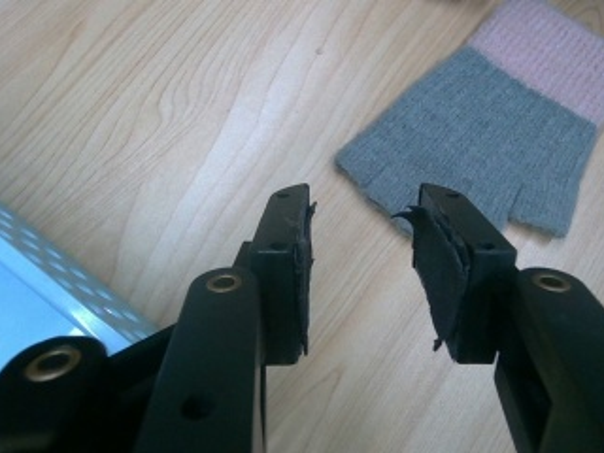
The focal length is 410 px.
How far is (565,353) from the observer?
0.183 feet

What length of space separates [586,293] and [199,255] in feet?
0.545

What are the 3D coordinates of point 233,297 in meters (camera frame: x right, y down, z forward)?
(-0.012, 0.013, 0.075)

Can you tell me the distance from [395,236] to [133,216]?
130mm

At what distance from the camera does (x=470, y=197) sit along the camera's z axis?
20.3 cm

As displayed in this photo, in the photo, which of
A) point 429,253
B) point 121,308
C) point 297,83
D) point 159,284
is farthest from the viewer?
point 297,83

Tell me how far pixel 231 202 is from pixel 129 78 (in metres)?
0.095

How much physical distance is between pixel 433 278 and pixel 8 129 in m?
0.235

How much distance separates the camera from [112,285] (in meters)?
0.198

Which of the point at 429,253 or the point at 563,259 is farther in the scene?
the point at 563,259

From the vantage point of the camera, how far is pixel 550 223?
19.6 cm

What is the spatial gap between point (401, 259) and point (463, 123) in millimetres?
84

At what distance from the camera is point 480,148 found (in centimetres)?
21.2

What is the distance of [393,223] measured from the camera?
0.202 metres

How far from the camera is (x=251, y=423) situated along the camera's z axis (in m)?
0.050

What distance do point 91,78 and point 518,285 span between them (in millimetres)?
242

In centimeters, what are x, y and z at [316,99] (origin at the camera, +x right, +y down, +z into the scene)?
(0.8, -7.0, 22.5)

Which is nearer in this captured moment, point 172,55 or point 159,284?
point 159,284

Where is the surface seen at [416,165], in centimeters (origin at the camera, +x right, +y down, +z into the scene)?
(6.0, -3.2, 20.9)

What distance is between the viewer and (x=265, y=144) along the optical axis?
21.7 centimetres

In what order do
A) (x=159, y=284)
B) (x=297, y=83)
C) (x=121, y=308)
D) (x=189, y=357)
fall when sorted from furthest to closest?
(x=297, y=83) > (x=159, y=284) > (x=121, y=308) > (x=189, y=357)

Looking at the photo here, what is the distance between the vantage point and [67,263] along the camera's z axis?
18.2 cm

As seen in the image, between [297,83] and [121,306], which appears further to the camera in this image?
[297,83]
